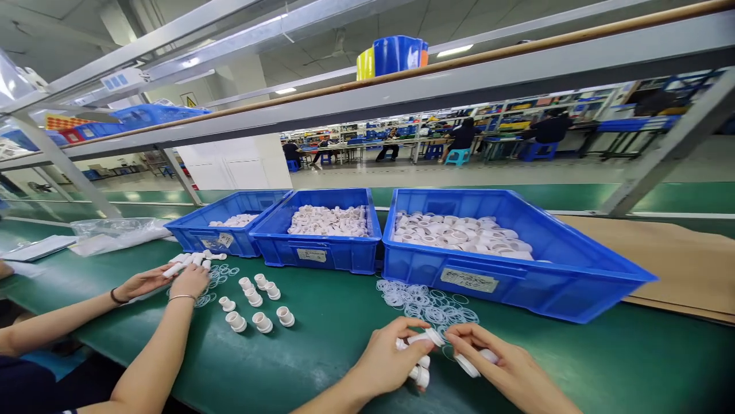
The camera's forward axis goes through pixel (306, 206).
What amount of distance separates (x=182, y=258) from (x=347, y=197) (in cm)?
74.8

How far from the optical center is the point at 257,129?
2.706 feet

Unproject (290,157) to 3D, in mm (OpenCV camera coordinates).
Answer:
(-494, -1969, 5416)

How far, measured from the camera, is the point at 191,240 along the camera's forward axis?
683 mm

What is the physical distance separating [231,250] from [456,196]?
2.928 feet

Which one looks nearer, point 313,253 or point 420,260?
point 420,260

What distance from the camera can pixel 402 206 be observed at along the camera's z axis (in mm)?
786

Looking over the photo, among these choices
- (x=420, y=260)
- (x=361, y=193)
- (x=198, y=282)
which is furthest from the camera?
(x=361, y=193)

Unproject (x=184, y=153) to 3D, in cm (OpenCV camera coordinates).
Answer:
(-187.5, -106.9, 274.8)

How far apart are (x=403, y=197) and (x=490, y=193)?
0.28 m

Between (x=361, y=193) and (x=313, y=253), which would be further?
(x=361, y=193)

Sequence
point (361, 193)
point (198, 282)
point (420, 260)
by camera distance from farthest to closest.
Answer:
point (361, 193) > point (198, 282) > point (420, 260)

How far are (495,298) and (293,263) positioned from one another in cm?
48.0

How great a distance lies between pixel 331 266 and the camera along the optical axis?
52.8 cm

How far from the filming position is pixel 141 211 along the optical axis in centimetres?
185.4

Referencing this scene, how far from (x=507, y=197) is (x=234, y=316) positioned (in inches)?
36.57

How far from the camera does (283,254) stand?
1.781 feet

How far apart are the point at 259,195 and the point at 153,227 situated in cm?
54.6

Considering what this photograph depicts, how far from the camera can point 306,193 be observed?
0.89 m

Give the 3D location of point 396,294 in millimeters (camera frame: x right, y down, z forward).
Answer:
(210, 277, 422)

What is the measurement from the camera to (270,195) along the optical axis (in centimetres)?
99.5

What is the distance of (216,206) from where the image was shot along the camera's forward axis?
89.2 cm
